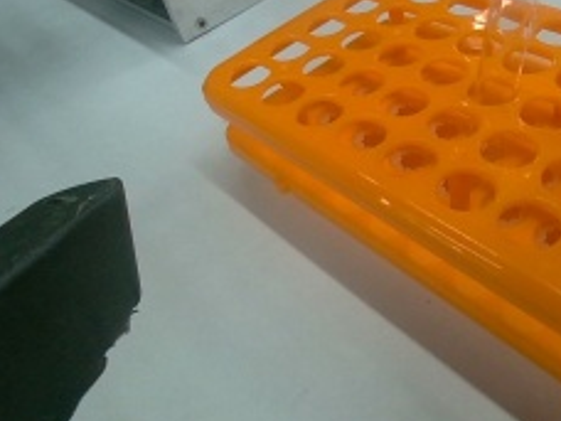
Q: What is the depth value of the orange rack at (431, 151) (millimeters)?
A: Roughly 170 mm.
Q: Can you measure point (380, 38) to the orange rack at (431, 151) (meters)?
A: They're about 0.078 m apart.
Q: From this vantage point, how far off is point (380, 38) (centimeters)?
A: Its depth is about 22.5 cm.
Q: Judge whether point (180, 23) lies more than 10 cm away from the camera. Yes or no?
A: Yes
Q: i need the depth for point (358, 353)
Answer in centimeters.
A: That's 18.3 cm.
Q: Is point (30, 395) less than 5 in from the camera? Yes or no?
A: Yes
